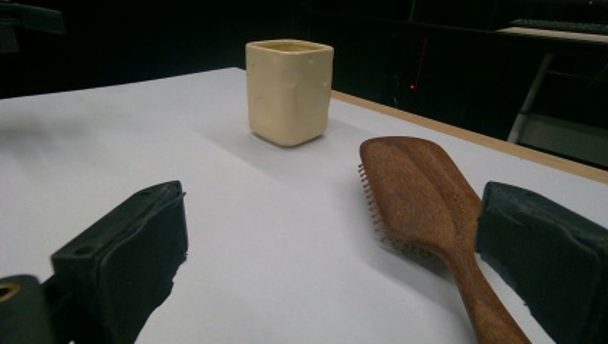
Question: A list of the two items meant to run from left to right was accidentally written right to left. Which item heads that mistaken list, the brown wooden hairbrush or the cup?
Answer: the brown wooden hairbrush

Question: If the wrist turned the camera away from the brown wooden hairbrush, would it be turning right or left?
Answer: left

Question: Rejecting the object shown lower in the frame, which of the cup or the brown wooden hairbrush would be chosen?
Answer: the cup

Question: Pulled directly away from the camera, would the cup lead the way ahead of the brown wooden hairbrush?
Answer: yes

